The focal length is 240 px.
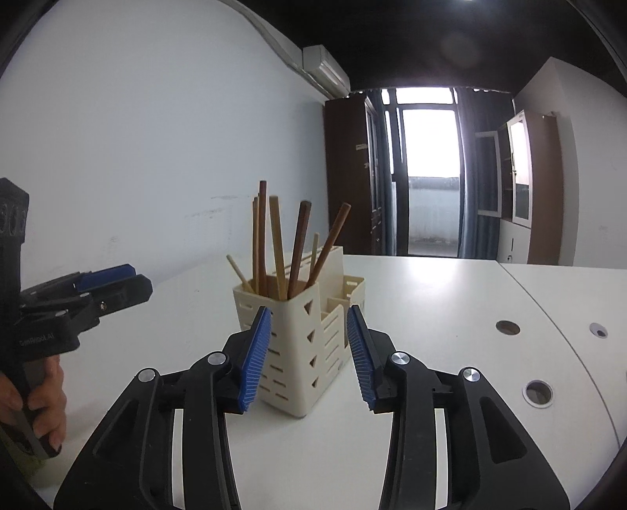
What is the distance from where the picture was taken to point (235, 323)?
44.4 centimetres

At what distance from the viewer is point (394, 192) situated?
9.405 feet

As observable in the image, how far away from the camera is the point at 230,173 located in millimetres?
1053

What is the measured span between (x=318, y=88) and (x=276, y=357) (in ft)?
7.70

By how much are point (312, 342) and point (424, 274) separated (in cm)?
52.2

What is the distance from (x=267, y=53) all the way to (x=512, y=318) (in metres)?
1.80

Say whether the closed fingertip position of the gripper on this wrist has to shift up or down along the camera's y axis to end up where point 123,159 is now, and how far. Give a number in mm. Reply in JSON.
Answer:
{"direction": "up", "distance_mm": 356}

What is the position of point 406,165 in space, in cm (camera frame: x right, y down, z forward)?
(119.1, -116.3, 275.7)

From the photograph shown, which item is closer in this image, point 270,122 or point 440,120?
point 270,122

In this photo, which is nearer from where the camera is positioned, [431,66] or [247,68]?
[247,68]

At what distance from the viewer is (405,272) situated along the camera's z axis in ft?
2.14

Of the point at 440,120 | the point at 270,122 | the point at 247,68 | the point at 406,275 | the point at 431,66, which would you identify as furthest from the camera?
the point at 440,120

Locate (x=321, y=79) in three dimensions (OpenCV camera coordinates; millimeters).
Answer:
(77, -1602, 1740)

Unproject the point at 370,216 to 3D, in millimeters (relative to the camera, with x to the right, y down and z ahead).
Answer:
(508, -363, 2088)

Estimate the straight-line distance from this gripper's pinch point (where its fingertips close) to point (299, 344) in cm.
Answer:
8.3

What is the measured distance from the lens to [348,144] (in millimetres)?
1984

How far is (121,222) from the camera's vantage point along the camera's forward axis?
589mm

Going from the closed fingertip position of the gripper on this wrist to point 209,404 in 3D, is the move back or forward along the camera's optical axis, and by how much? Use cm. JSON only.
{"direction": "back", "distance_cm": 7.2}

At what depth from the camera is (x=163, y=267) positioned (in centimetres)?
76.0

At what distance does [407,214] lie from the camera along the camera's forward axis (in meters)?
2.89

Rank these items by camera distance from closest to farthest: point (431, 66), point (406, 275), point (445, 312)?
point (445, 312), point (406, 275), point (431, 66)

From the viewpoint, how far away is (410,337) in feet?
1.18

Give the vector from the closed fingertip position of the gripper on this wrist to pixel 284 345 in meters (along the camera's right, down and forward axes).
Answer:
(-0.026, 0.040, 0.068)

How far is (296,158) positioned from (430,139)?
6.513ft

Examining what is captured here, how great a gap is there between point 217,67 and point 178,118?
391 mm

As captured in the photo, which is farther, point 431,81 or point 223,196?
point 431,81

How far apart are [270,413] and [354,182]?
6.750 feet
